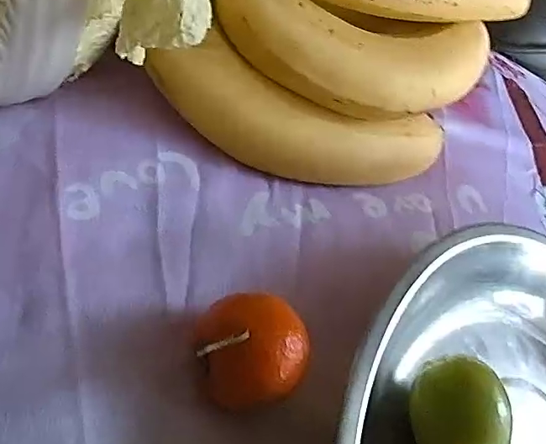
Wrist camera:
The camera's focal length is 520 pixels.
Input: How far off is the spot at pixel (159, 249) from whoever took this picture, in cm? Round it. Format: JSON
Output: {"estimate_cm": 18}
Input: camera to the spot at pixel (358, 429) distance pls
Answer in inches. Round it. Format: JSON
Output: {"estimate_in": 5}
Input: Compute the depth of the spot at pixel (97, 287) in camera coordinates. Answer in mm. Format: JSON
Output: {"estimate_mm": 163}
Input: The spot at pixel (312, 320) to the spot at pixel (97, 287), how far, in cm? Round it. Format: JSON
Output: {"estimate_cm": 8}
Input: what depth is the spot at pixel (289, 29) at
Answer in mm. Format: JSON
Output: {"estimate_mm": 185}
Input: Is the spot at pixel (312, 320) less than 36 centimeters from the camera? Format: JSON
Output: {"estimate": true}
